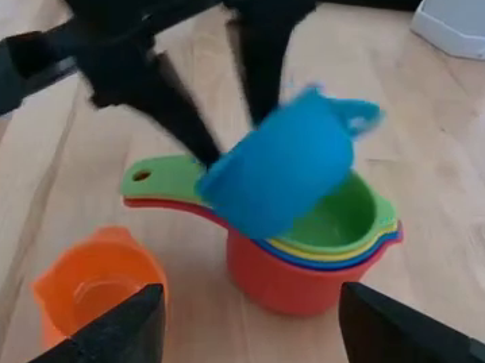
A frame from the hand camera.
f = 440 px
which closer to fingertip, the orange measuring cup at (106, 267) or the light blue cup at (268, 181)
the light blue cup
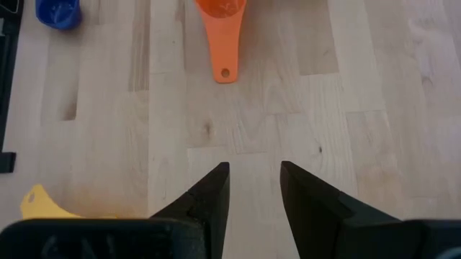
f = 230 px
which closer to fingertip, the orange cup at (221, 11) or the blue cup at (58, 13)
the orange cup
